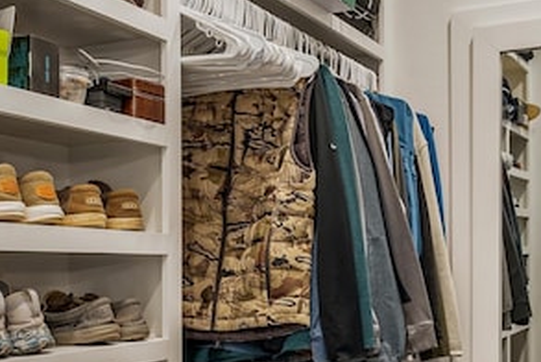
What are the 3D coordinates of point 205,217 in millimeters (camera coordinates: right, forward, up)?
(-152, 1904, -87)

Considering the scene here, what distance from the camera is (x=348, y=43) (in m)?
2.60

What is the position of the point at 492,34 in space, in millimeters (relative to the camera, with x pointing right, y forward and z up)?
(726, 2604, 479)

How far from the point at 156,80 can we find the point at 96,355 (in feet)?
1.95

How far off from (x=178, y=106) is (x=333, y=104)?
1.19 ft

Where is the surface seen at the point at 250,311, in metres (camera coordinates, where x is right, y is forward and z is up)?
(-0.04, 1.76, -0.29)

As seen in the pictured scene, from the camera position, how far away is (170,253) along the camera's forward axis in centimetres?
174

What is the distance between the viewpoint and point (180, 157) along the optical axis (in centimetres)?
179

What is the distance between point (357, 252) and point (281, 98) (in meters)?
0.41

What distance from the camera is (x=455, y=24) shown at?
268 centimetres

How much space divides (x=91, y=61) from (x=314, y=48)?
81 cm

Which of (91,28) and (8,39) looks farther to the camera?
(91,28)

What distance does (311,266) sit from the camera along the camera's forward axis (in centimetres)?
176

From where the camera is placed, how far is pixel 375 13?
2.74 m

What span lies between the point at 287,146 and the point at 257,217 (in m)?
0.18

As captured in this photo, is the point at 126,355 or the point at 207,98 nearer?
the point at 126,355

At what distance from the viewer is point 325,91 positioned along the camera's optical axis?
1.89 metres

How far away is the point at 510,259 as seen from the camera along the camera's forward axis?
2.52 m

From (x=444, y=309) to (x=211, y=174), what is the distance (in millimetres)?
804

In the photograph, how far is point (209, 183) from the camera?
6.29 feet
